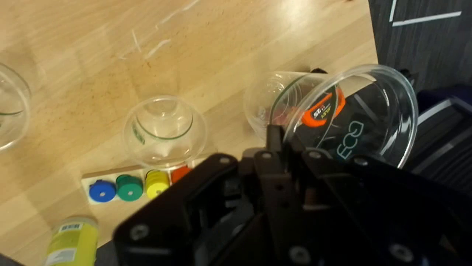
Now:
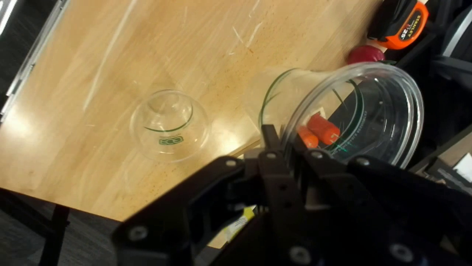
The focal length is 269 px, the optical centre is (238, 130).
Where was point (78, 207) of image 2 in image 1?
out of view
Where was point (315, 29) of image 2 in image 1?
[231, 72]
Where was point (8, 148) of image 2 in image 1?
out of view
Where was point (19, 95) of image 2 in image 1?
out of view
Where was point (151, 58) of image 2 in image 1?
[9, 20]
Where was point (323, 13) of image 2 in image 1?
[244, 59]
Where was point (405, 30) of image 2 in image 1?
[318, 109]
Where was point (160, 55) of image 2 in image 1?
[24, 22]
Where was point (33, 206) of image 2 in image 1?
out of view
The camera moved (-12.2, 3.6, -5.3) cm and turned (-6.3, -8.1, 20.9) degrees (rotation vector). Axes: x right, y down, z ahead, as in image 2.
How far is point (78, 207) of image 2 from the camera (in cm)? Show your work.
Same point in image 1: out of view, so can't triangulate
Depth ~ 44.4 cm
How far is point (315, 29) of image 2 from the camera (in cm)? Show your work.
Same point in image 1: (231, 72)
Lens distortion: small
With the camera's turn undone = (231, 72) rotated by (6.3, 8.1, -20.9) degrees = (242, 40)
Shift in x = 242 - 315 = -73 px
Pixels from centre = 242 - 238 = 4 px
Depth = (focal length * move right - pixels from centre * move ahead) / shift = (269 * (-12.2) - 4 * (-5.3)) / (-73) = (-3281.8 - (-21.2)) / (-73) = -3260.6 / (-73) = 44.7 cm
